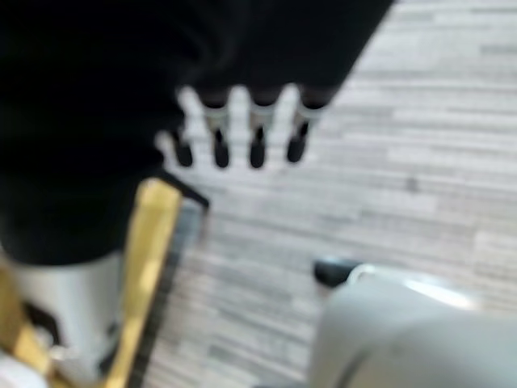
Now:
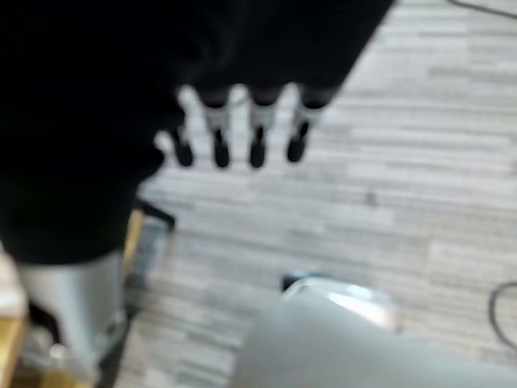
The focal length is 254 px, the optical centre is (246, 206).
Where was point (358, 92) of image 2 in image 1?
[401, 72]
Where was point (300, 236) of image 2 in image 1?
[333, 221]
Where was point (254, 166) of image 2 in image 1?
on the gripper
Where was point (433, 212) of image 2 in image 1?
[481, 200]
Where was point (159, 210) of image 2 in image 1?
[196, 193]
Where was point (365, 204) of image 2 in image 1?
[406, 190]
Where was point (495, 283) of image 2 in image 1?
out of view
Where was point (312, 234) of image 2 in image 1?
[346, 220]
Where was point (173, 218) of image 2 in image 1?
[208, 201]
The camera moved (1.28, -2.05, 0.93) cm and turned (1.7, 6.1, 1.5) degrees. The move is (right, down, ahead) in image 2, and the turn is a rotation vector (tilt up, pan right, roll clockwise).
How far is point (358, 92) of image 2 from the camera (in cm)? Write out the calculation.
In image 1: (401, 72)
Lens distortion: small
Corrected for the turn = (401, 72) rotated by (-1.7, -6.1, -1.5) degrees = (361, 85)
Shift in y = 85 − 92 = -7 px, too small to triangulate
Estimated depth ≈ 64.3 cm
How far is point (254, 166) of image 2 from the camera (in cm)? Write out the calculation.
In image 1: it moves with the camera, so can't triangulate
Estimated depth ≈ 16.4 cm
